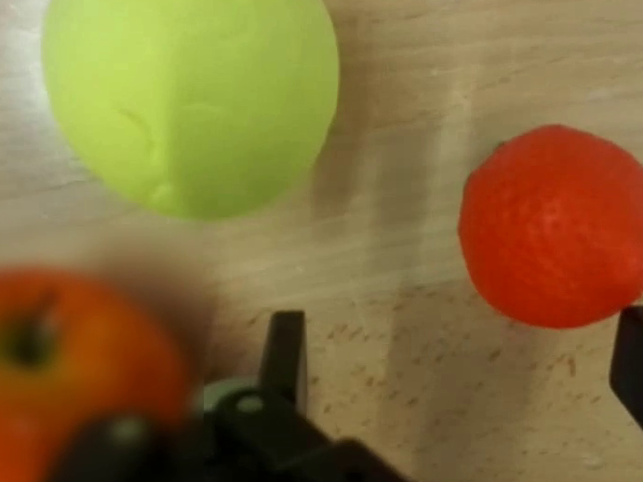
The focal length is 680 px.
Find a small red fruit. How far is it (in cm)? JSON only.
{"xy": [561, 228], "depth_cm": 13.4}
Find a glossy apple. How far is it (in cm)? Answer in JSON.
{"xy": [5, 424], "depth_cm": 13.9}
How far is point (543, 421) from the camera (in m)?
0.190
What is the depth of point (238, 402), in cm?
11.5
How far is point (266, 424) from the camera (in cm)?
10.7
